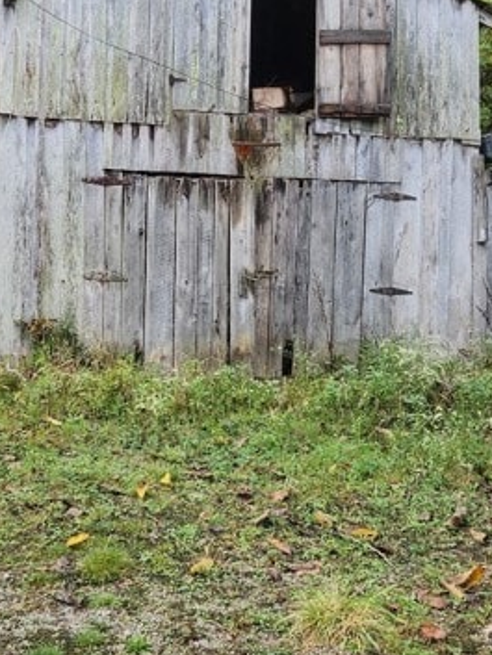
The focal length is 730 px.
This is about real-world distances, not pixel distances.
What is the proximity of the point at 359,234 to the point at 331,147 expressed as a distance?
95cm

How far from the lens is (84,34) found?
22.4ft

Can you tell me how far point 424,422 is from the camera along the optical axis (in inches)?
230

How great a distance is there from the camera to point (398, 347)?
7.16 metres

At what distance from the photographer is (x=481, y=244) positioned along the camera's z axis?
786cm

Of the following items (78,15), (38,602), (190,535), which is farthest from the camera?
(78,15)

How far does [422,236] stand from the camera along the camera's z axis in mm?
7673

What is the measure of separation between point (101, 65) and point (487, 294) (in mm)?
4697

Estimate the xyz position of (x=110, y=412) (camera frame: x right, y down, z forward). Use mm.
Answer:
(-1121, 675, 6026)

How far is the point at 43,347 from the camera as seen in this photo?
6.88 meters

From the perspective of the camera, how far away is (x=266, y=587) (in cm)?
348

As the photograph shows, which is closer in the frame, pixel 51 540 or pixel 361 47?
pixel 51 540

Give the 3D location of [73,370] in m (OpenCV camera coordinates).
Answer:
(-1.60, 0.37, 6.68)

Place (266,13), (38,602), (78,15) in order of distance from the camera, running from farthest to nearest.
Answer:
(266,13), (78,15), (38,602)

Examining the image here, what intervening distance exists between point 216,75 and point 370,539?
492 cm

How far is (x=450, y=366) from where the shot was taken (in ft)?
22.4

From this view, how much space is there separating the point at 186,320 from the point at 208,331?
25cm

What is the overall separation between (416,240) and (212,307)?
2.27 meters

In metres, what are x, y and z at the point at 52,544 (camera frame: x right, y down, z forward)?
(-0.99, 1.08, 3.79)

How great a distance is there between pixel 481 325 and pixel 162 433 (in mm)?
3940

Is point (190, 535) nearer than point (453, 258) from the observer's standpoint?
Yes

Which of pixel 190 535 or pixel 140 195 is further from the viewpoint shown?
pixel 140 195

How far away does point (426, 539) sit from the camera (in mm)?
4041
